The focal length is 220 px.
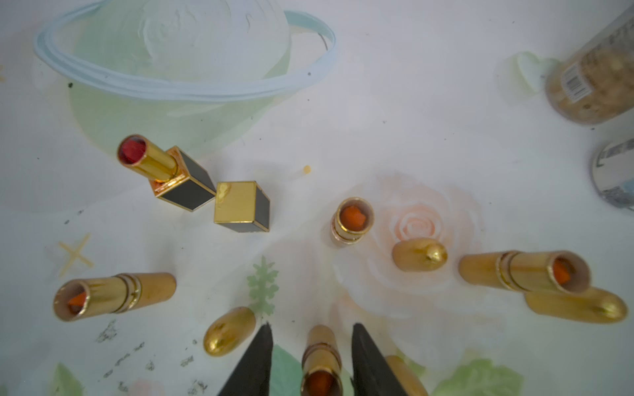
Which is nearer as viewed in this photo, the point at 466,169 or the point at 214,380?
the point at 214,380

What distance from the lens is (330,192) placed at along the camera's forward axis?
162mm

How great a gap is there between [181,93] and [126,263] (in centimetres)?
13.1

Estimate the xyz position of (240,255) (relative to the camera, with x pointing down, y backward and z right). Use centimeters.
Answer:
(3.2, -15.5, -4.9)

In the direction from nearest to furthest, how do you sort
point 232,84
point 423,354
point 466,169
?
point 423,354 → point 466,169 → point 232,84

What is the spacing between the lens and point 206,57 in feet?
0.63

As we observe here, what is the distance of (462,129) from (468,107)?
1.8 cm

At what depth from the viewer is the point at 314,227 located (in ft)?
0.52

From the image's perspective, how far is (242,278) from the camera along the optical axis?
152mm

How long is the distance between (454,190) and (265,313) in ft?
0.50

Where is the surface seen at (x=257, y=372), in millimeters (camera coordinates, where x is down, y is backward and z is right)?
(47, -68, -17)

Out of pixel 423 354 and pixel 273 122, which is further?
pixel 273 122

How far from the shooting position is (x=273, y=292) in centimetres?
14.9

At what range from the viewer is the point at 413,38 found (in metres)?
0.19

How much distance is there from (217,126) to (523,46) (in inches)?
10.04

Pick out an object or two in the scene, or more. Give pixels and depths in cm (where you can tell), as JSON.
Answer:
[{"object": "bullet-shaped gold cap", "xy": [404, 376]}, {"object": "round gold lipstick tube", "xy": [320, 356], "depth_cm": 9.9}, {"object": "pale green printed planet", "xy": [181, 68], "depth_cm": 19.1}]

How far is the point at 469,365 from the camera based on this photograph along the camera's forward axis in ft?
0.44

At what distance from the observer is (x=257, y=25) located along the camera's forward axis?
0.20 m
